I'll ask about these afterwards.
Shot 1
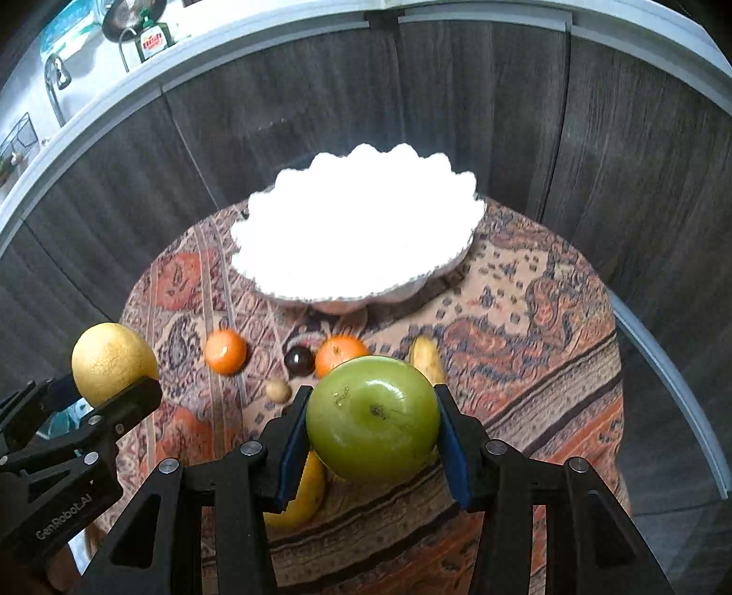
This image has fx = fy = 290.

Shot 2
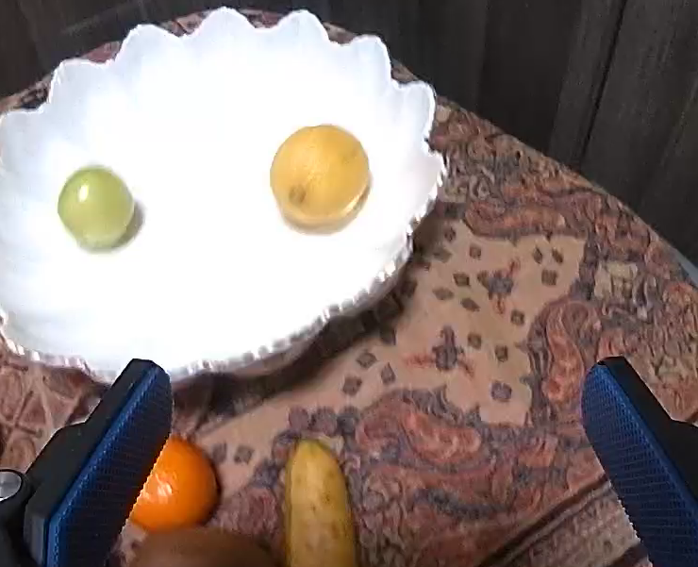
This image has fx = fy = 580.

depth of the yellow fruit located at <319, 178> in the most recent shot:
298 mm
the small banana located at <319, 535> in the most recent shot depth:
224 mm
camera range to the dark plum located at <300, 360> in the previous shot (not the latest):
250 mm
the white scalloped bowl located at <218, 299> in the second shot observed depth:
317 mm
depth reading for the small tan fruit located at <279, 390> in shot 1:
236 mm
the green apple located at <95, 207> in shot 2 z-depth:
305 mm
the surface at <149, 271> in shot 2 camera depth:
330 mm
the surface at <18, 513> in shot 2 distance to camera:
72 mm
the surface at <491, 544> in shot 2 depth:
238 mm
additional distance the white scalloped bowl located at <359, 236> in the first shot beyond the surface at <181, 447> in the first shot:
139 mm
